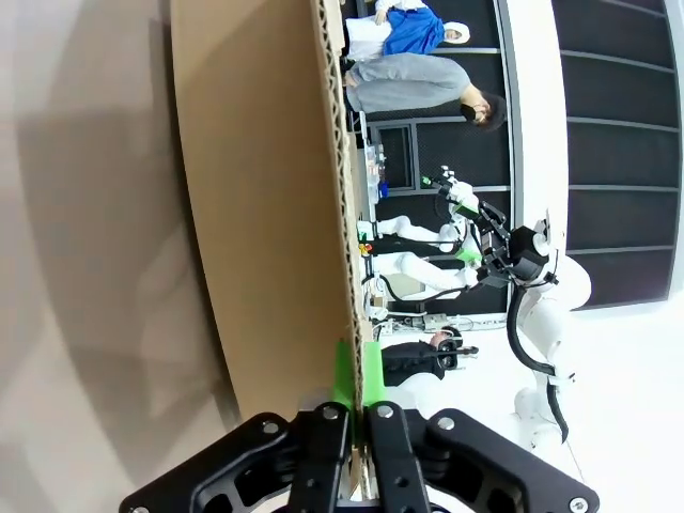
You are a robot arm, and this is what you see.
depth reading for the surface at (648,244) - 4.3 metres
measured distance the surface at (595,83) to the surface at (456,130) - 2.0 metres
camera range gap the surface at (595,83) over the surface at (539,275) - 3.1 metres
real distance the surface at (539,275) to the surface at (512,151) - 4.1 metres
